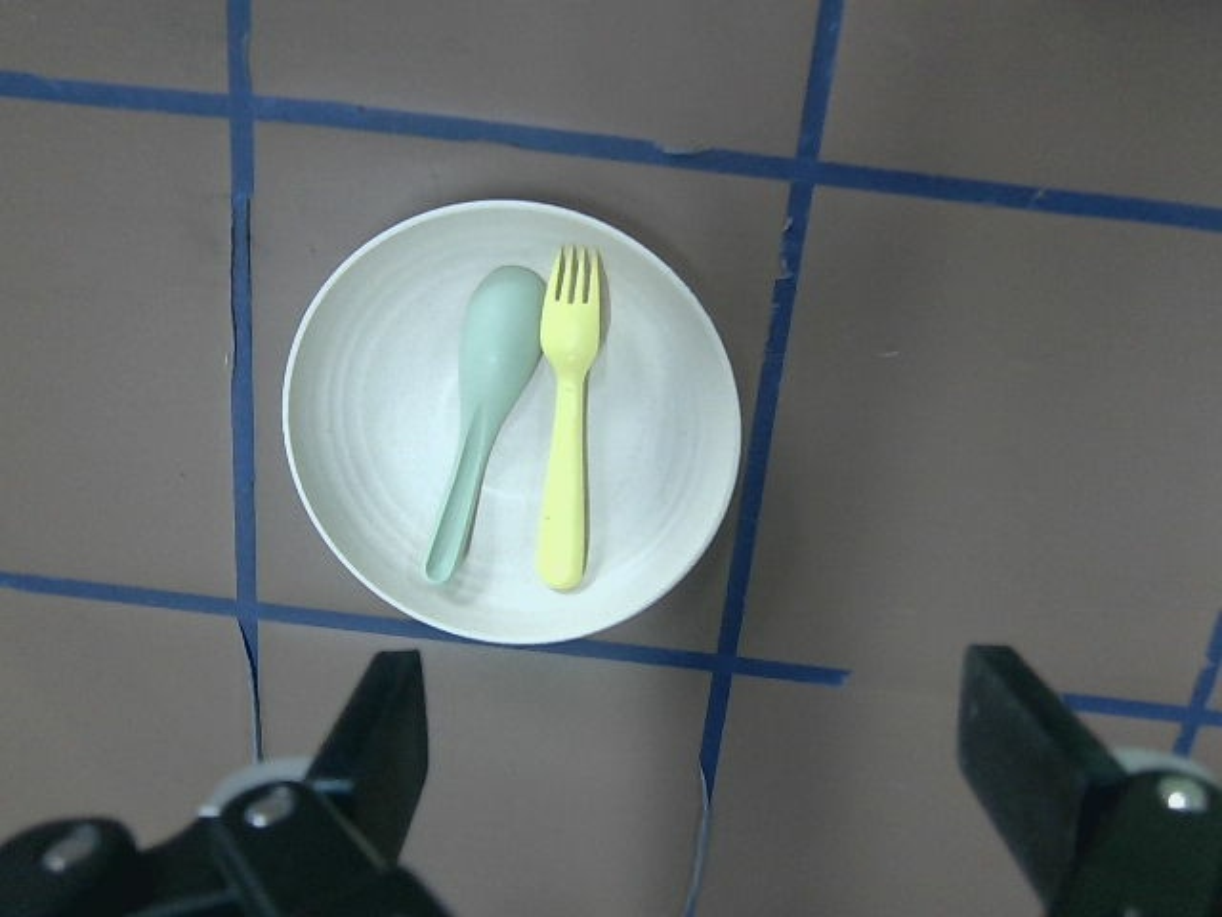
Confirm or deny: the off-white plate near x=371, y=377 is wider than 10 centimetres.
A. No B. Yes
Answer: B
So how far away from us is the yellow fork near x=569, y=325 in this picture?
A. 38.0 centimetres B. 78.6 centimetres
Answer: A
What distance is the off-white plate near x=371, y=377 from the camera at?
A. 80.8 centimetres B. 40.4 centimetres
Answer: B
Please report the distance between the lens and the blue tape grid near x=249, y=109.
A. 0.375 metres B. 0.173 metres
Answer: A
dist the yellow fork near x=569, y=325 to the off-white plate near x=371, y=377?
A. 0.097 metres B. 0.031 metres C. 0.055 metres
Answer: A
